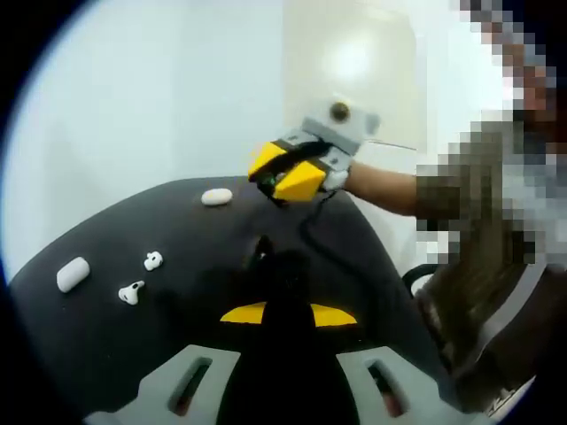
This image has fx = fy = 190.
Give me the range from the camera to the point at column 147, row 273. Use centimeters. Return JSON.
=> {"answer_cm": 14.7}
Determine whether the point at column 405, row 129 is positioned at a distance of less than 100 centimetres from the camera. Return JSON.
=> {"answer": true}
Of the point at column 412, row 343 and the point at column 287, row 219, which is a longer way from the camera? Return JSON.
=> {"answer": "point at column 287, row 219"}
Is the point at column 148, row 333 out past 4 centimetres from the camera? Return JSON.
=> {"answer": true}
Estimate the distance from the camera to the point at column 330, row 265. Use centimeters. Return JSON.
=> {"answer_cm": 17.4}
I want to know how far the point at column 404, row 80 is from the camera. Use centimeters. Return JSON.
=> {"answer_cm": 49.4}
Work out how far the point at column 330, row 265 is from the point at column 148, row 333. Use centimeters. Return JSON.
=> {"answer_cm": 17.0}
